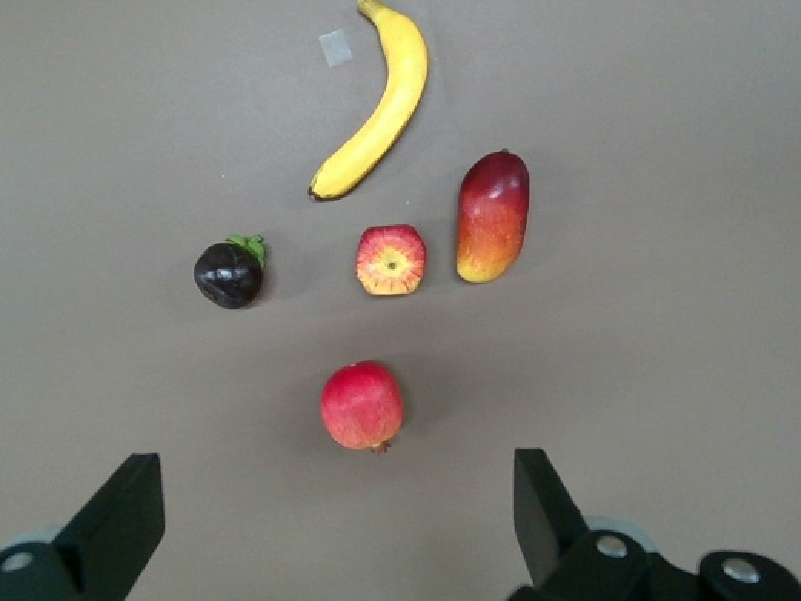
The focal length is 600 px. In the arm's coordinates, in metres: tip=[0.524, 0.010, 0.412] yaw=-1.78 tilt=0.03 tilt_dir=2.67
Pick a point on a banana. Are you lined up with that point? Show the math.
Banana: pixel (342, 171)
Where the gripper would land: (371, 262)
Error right in the image ≈ -0.025 m
Error up in the image ≈ 0.081 m
Image right, in the arm's axes = (cos(yaw), sin(yaw)) = (cos(-1.78), sin(-1.78)) = (-0.208, -0.978)
Image up, in the arm's axes = (-sin(yaw), cos(yaw)) = (0.978, -0.208)
Move = error right × image right + error up × image up = -0.025 × (-0.208, -0.978) + 0.081 × (0.978, -0.208) = (0.084, 0.008) m
Goal = tip + move = (0.524, 0.010) + (0.084, 0.008) = (0.608, 0.018) m
Length of the move = √(0.084² + 0.008²) = 0.084 m
Lined up (within 0.02 m)? 0.084 ≥ 0.02, so no
